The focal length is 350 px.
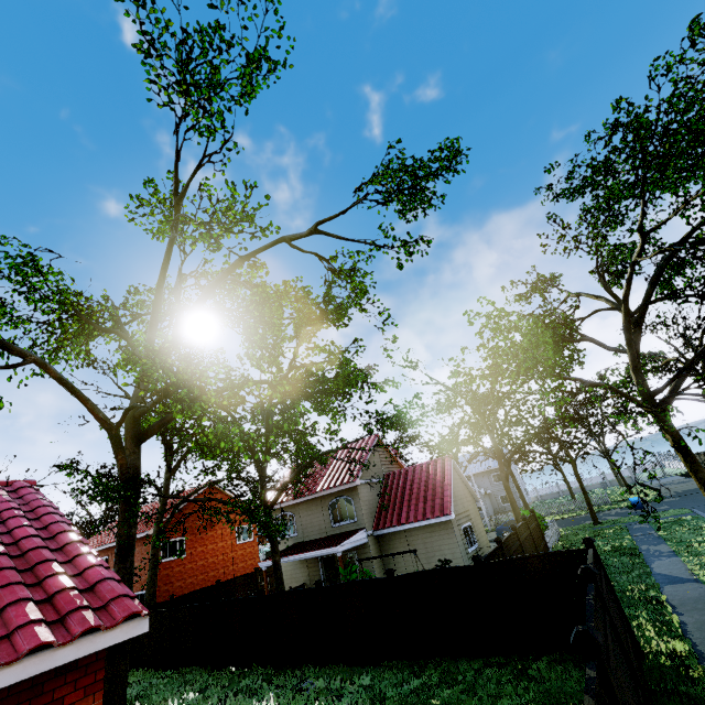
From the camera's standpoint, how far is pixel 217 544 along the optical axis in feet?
99.3

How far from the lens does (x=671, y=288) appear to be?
13656 mm

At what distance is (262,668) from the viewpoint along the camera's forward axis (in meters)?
13.4

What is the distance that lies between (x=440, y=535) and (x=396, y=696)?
1218 centimetres

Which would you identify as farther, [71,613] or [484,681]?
[484,681]

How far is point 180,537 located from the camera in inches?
1103

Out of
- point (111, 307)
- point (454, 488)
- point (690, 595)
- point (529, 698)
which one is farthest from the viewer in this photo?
point (454, 488)

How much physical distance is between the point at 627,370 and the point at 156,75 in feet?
70.7

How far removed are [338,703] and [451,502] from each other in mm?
12938

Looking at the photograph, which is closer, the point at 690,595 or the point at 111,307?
the point at 690,595

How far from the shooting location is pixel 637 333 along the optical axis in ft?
40.4

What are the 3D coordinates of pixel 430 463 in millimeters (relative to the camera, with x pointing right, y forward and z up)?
(5363, 24344, -7645)

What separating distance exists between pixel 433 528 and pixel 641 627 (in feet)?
38.9

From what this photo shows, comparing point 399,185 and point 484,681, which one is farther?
point 399,185

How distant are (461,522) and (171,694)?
1569cm

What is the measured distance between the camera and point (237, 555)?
31.4m

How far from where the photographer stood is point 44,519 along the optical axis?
7.36 m

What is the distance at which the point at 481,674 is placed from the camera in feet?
30.1

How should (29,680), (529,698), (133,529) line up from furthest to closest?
(133,529), (529,698), (29,680)

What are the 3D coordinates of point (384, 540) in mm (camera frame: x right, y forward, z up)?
(2015, 21859, -11647)

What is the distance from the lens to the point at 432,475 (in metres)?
23.1

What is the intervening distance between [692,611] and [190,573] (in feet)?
98.6

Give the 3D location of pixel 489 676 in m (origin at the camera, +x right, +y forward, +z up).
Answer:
(3.39, 8.72, -8.02)
